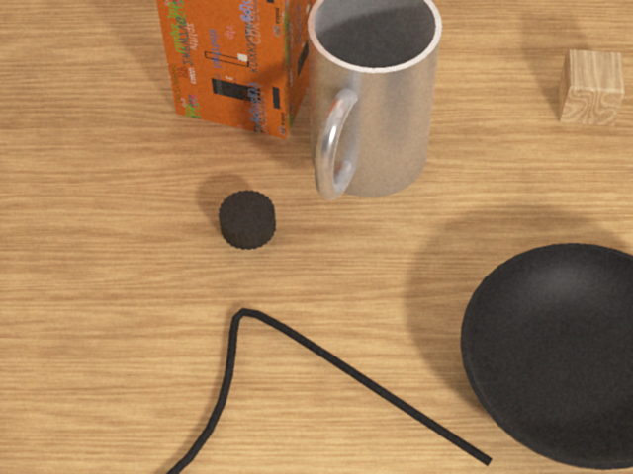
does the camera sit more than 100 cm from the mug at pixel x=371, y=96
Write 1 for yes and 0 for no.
0
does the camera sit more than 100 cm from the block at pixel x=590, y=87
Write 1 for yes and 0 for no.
0
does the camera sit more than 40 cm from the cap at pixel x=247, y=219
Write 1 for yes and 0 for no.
1
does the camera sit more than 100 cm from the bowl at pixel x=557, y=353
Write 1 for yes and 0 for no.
0
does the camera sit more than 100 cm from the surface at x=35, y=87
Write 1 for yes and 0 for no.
0
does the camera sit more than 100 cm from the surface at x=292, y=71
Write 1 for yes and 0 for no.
0
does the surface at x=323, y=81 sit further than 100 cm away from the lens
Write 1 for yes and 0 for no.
0
